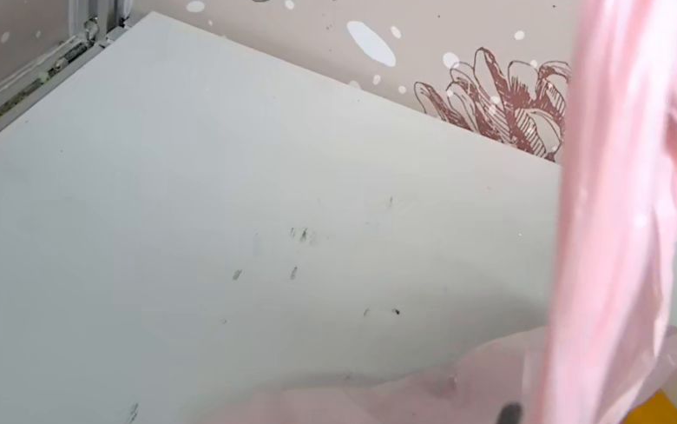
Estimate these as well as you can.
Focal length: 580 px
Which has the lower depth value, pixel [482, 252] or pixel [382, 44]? The closer one is pixel [482, 252].
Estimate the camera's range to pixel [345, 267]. The camera is 51.9 centimeters from pixel [345, 267].
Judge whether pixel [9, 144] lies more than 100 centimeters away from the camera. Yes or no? No
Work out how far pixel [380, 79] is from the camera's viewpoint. Pixel [380, 79] sits about 69.0 centimeters away.
